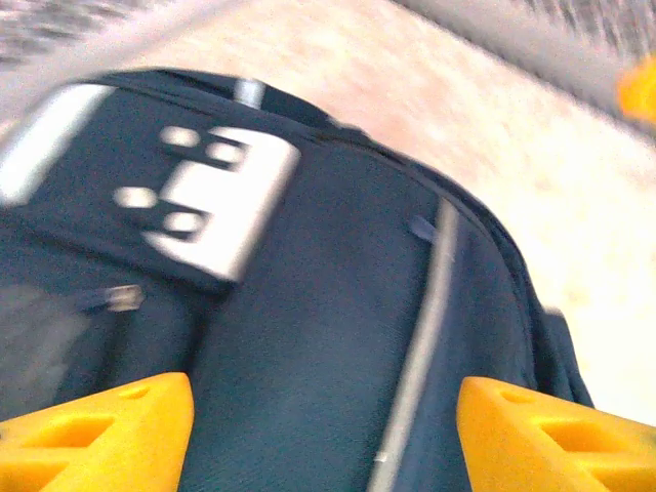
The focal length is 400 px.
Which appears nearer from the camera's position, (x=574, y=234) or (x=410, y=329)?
(x=410, y=329)

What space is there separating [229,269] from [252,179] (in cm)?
6.7

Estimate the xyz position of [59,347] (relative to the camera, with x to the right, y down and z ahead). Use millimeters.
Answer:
(-149, 56, 227)

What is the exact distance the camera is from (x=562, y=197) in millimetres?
427

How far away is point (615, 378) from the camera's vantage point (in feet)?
1.08

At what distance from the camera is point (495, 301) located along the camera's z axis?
255 mm

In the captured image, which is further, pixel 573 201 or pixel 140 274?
pixel 573 201

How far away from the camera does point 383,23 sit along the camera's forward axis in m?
0.56

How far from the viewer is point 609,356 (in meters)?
0.34

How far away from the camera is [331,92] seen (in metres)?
0.47

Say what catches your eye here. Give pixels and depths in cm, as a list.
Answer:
- blue fabric (308,338): 22.0 cm

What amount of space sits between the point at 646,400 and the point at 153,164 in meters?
0.42

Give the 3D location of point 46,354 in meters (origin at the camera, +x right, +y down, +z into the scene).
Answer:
(-0.155, 0.059, 0.225)

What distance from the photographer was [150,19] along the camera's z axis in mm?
464

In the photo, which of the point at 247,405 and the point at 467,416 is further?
the point at 247,405

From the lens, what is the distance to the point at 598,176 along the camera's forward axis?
0.45 metres

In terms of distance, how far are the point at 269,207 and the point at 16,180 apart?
167mm

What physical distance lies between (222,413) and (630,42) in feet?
2.04
